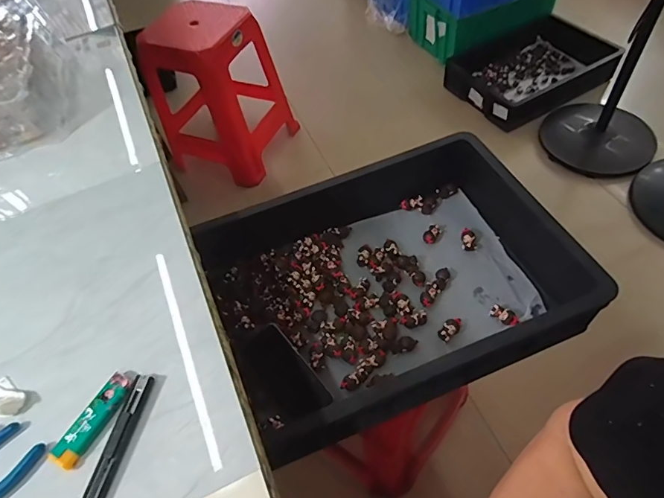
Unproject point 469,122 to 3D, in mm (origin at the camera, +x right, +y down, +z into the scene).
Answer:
(520, -474, 1597)

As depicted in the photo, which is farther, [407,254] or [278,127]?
[278,127]

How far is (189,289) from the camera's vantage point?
0.424m

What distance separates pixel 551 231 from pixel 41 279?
0.681 metres

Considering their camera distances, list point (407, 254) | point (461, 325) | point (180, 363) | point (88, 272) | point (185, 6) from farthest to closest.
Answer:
point (185, 6) → point (407, 254) → point (461, 325) → point (88, 272) → point (180, 363)

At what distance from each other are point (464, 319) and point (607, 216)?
0.979m

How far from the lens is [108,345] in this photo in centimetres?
39.6

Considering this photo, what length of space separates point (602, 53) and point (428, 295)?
5.203 ft

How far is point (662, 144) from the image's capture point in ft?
6.373

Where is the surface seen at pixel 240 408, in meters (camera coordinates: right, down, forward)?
(-0.077, 0.135, 0.347)

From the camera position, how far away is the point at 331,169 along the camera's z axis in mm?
1725

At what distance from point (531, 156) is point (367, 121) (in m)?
0.653

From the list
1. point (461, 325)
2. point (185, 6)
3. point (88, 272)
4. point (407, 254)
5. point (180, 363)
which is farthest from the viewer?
point (185, 6)

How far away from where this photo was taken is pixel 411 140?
1566 millimetres

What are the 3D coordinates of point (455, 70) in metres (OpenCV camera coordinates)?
(0.507, -0.723, 1.741)

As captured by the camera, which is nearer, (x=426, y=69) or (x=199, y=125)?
(x=199, y=125)

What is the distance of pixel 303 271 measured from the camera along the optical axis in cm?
77.1

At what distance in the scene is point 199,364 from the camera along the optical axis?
372mm

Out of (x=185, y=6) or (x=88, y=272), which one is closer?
(x=88, y=272)

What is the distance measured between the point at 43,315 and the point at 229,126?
1.172 m

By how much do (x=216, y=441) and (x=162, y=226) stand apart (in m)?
0.250

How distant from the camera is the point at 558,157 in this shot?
1.486 m

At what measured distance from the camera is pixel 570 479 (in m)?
0.267
